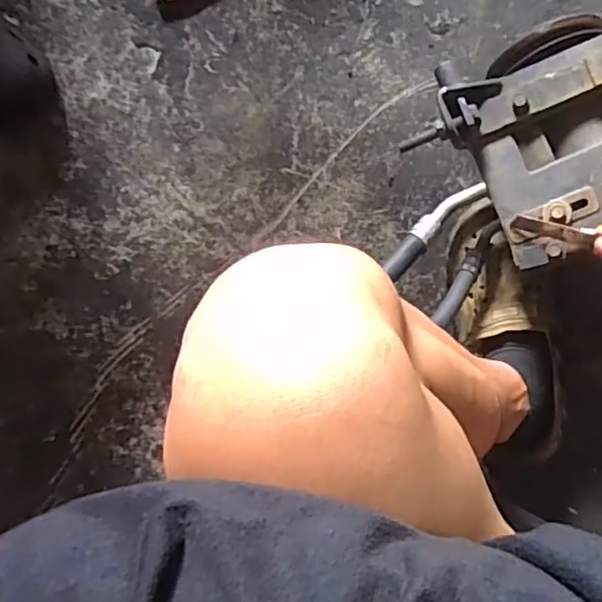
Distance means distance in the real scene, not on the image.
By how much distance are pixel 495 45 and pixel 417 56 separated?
0.289ft

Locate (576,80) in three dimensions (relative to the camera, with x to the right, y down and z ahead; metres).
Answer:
(0.244, -0.194, 0.508)

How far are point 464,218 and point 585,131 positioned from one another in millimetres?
169

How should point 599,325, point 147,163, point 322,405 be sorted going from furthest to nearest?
point 147,163 → point 599,325 → point 322,405

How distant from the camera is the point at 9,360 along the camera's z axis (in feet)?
2.783

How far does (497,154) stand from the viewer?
53.4 centimetres

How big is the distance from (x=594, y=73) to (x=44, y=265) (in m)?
0.644

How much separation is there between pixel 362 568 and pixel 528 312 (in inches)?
17.29

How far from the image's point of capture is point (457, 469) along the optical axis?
0.906ft

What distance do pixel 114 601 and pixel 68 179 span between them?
66.4 cm

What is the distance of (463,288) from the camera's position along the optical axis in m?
0.580

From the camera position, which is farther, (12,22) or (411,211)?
(12,22)

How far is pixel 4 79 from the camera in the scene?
753 mm

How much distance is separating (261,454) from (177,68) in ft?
2.064

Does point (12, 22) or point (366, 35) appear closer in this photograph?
point (366, 35)

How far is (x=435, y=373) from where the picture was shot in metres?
0.318

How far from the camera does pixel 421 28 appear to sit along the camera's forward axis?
68.3cm

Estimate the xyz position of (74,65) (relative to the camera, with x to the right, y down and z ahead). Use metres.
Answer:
(-0.237, -0.265, 0.787)

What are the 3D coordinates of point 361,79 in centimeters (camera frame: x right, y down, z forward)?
(7.6, -25.0, 70.8)

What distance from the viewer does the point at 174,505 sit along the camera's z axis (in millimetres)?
220

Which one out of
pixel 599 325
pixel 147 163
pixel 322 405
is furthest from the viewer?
pixel 147 163

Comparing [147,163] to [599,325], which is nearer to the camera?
[599,325]

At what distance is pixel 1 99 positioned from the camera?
0.817 m
